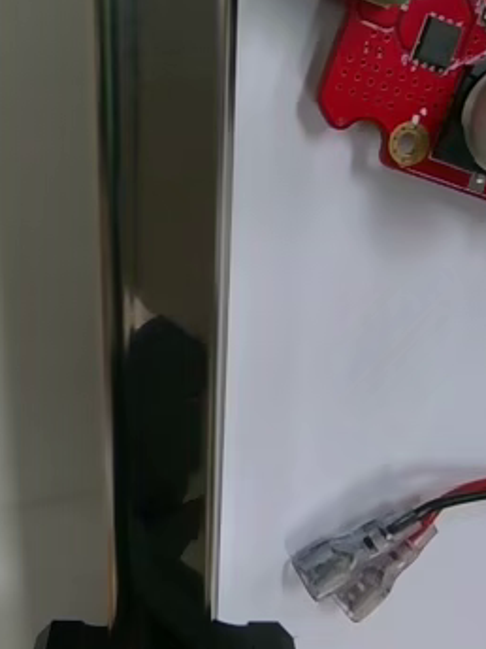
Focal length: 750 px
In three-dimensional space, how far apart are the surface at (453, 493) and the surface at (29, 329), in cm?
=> About 9.0 cm apart.
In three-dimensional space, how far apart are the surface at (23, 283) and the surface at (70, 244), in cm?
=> About 0.8 cm apart.
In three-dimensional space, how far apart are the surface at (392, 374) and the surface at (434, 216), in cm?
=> About 2.8 cm apart.
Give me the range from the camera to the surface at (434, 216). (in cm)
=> Somewhere near 12.2 cm.
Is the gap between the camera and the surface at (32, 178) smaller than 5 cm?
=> no
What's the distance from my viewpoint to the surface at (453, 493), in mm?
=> Around 149 mm.
